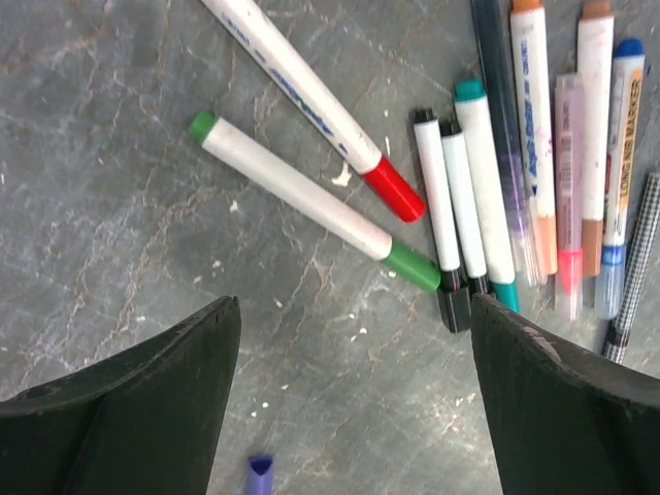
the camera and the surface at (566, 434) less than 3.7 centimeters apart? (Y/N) N.
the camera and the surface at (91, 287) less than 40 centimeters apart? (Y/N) Y.
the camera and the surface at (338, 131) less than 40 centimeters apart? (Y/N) Y.
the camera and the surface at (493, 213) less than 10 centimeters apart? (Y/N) N.
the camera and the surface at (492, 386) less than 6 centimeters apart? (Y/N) N.
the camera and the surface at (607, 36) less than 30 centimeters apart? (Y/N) Y.
